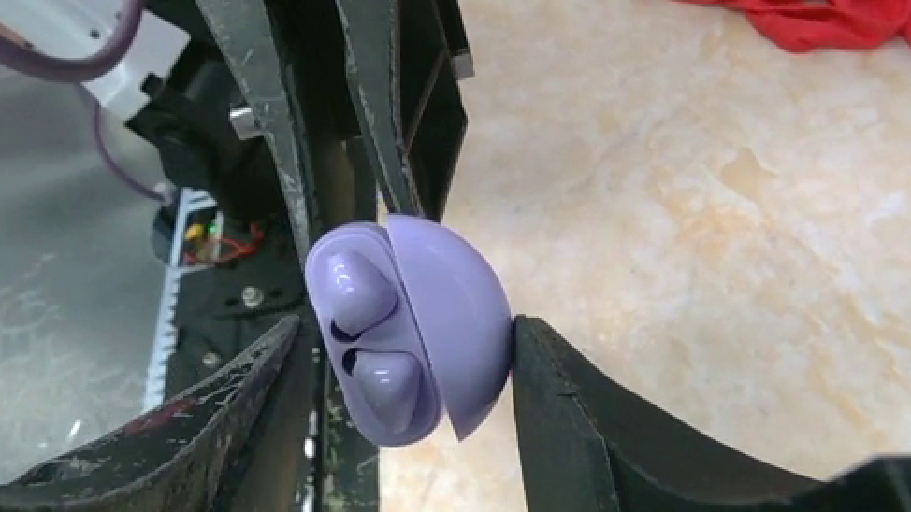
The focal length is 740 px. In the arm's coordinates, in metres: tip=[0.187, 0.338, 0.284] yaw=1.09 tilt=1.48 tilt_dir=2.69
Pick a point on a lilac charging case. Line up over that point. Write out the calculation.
Lilac charging case: pixel (414, 312)
Spot straight below the gripper: (413, 333)
Gap right in the image ≈ 0.001 m
Gap up in the image ≈ 0.002 m
Image right, in the arm's axes = (cos(yaw), sin(yaw)) = (cos(1.09), sin(1.09)) = (0.462, 0.887)
Image up, in the arm's axes = (-sin(yaw), cos(yaw)) = (-0.887, 0.462)
Move = gap right * image right + gap up * image up = 0.001 * (0.462, 0.887) + 0.002 * (-0.887, 0.462) = (-0.001, 0.002) m
New position = tip + move = (0.187, 0.338) + (-0.001, 0.002) = (0.186, 0.340) m
Length of the move = sqrt((-0.001)^2 + 0.002^2) = 0.002 m
Lined up to begin with (within 0.02 m)? 0.002 < 0.02, so yes
